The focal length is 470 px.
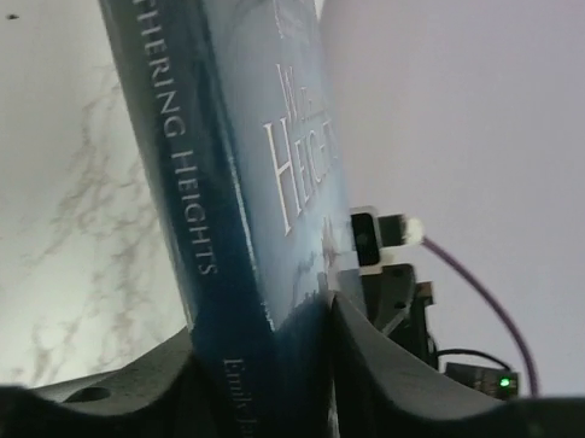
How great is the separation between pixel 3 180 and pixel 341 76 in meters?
0.63

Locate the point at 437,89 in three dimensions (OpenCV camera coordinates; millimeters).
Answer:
(234, -209, 784)

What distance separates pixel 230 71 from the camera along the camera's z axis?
0.08 metres

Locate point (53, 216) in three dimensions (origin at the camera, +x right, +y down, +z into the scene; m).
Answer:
(-0.181, -0.002, 0.352)

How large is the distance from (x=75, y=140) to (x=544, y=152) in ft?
2.16

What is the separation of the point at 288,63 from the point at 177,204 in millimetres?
71

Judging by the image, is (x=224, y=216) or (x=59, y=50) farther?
(x=59, y=50)

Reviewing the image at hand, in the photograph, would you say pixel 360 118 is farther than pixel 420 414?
Yes

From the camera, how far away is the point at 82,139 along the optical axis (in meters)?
0.37

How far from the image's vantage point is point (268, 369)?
0.296 feet

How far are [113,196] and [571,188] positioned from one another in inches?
25.30

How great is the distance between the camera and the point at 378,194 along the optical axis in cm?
78.9

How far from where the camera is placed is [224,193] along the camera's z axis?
8.1cm

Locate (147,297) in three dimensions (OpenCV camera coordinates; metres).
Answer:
(-0.152, 0.082, 0.487)

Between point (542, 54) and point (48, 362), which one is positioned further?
point (542, 54)

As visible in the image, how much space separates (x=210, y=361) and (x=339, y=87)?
789mm

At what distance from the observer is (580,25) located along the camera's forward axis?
734 mm

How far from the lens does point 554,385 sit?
682mm

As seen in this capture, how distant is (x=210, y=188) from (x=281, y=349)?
0.114 feet

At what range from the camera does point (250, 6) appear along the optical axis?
103mm

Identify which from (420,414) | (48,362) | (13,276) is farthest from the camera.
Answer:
(48,362)

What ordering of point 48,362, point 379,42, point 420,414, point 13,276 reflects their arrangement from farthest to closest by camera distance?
1. point 379,42
2. point 48,362
3. point 13,276
4. point 420,414

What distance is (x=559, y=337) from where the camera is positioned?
2.257 ft
